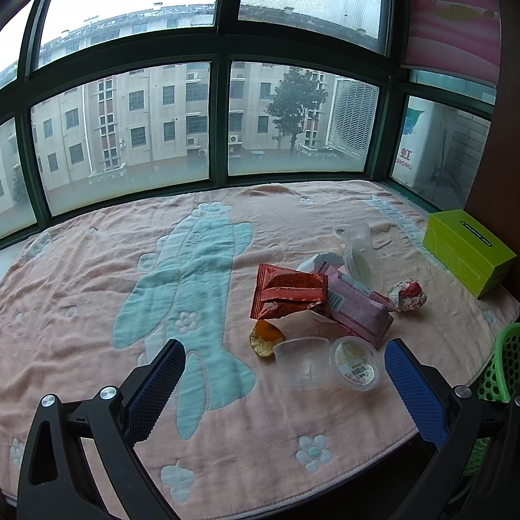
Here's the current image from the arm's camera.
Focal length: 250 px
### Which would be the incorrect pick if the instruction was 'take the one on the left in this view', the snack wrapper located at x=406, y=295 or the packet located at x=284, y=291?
the snack wrapper

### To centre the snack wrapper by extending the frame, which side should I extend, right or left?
right

